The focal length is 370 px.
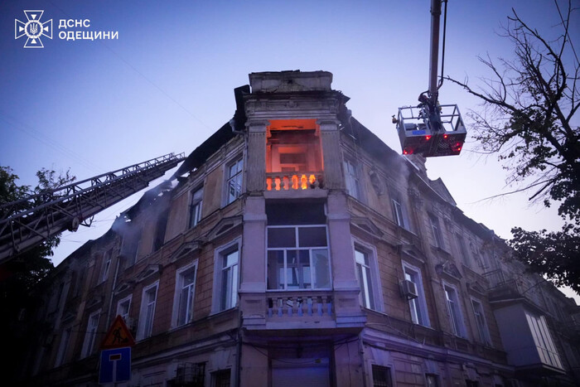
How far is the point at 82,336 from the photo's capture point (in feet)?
60.6

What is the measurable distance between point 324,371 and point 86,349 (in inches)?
538

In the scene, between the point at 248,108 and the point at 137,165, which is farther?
the point at 137,165

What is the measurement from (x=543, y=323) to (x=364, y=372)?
1597 centimetres

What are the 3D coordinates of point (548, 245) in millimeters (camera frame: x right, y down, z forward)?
(9266, 1874, 13234)

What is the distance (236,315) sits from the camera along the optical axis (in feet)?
33.5

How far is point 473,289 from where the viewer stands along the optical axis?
18.0 meters

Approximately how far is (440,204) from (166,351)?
14.6 metres

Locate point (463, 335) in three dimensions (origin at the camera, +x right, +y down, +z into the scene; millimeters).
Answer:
(7269, 5934, 15438)

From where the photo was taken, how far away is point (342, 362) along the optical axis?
9312 millimetres

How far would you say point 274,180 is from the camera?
11.8 m

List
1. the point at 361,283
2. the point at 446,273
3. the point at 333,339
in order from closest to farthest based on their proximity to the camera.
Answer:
the point at 333,339, the point at 361,283, the point at 446,273

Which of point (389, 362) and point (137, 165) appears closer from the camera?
point (389, 362)

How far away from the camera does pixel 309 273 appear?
10586 mm

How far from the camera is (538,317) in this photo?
19531 mm

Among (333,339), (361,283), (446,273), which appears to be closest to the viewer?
(333,339)

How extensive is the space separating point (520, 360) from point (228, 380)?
14967 mm

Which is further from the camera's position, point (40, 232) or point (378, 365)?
point (40, 232)

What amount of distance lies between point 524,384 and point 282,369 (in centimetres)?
1549

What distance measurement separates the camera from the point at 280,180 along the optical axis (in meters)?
11.8

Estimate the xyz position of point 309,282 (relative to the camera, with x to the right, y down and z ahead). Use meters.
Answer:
(0.55, 2.54, 10.45)

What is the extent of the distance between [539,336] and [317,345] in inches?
584

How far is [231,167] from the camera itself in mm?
14219
